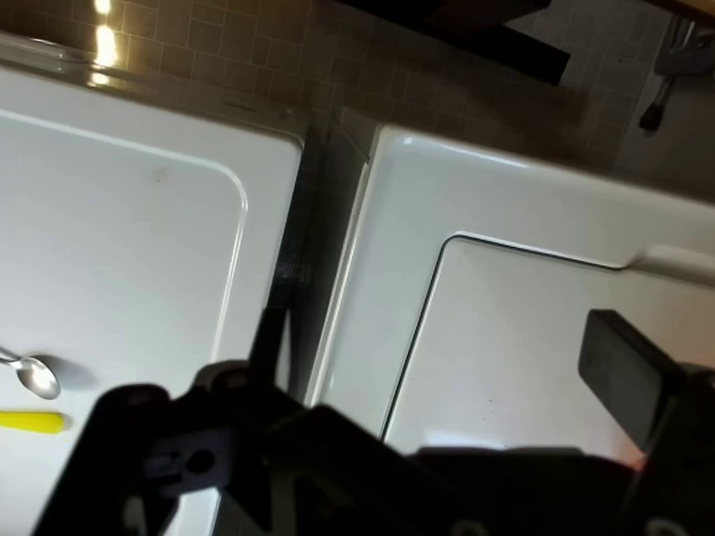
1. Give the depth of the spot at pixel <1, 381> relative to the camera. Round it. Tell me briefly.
The spot at pixel <1, 381> sits 21 in from the camera.
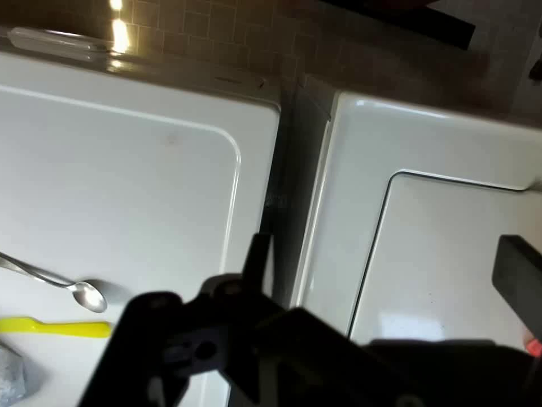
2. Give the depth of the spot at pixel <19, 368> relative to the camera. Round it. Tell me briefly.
The spot at pixel <19, 368> sits 23 in from the camera.
